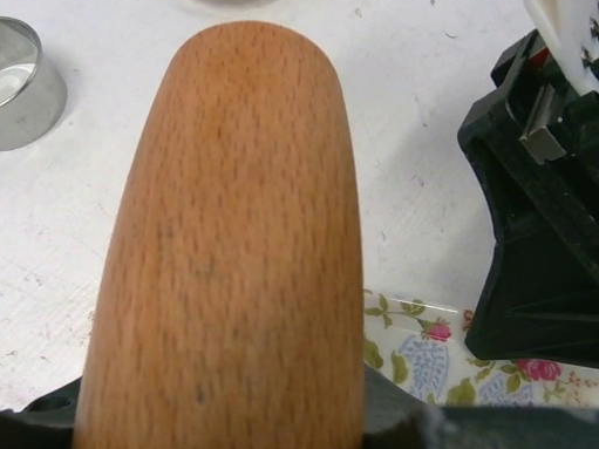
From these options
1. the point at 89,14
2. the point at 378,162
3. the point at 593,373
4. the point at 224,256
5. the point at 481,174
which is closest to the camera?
the point at 224,256

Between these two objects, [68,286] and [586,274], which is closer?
[586,274]

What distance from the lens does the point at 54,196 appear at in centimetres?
27.5

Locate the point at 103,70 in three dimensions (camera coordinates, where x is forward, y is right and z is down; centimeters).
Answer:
(31.2, -12.2, -9.5)

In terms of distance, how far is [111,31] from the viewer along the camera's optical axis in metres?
0.325

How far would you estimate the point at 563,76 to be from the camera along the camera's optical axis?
0.135 meters

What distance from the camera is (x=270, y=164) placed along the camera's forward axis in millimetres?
69

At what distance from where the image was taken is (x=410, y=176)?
27.1 centimetres

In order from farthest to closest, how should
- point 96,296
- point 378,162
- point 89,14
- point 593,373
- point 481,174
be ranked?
point 89,14 → point 378,162 → point 96,296 → point 593,373 → point 481,174

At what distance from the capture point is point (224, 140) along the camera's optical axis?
0.231 feet

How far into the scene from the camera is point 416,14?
319mm

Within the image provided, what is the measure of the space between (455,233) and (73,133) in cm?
22.1

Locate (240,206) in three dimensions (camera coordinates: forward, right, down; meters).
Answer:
(0.064, -0.008, -0.002)

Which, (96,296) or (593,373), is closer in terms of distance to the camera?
(593,373)

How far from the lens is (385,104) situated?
0.292 metres

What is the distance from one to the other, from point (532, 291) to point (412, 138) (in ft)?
0.407

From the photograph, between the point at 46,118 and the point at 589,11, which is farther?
the point at 46,118

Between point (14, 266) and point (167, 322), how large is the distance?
0.246m

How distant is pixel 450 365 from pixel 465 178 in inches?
3.85

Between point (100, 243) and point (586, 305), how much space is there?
0.724 ft

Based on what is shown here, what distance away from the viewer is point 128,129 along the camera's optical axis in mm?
292

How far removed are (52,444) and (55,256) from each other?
0.245 meters

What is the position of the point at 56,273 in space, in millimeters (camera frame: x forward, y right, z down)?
(256, -127, 26)
